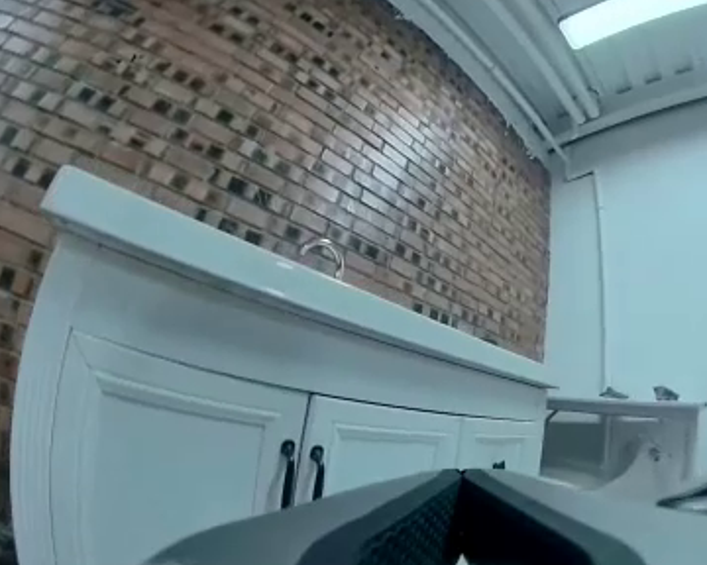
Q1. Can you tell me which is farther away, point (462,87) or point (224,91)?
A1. Point (462,87).

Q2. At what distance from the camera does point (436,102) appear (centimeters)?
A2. About 131.6 cm.

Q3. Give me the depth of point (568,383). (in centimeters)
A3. About 122.3 cm.

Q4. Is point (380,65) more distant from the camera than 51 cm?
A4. Yes.

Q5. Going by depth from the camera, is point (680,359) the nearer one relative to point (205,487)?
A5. No.

